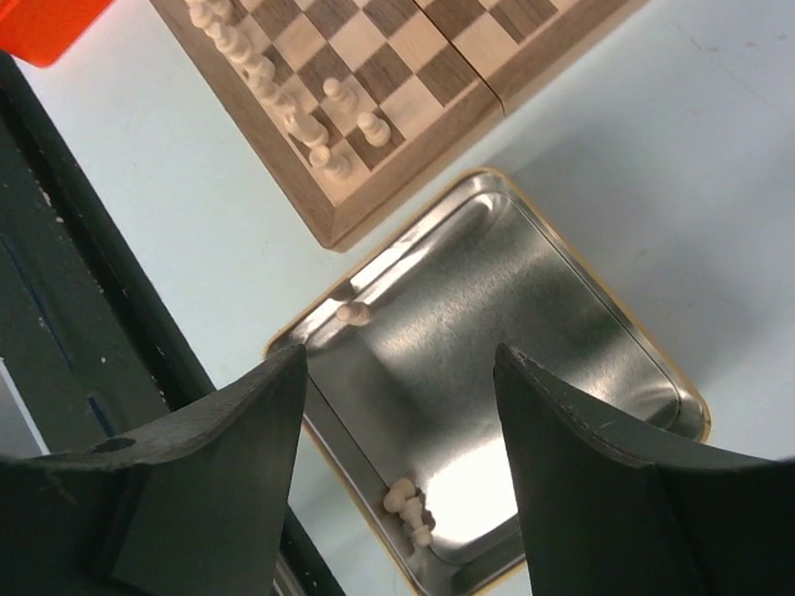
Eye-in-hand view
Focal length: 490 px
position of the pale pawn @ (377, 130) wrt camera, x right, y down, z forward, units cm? -1.6, -10.4, 29.7
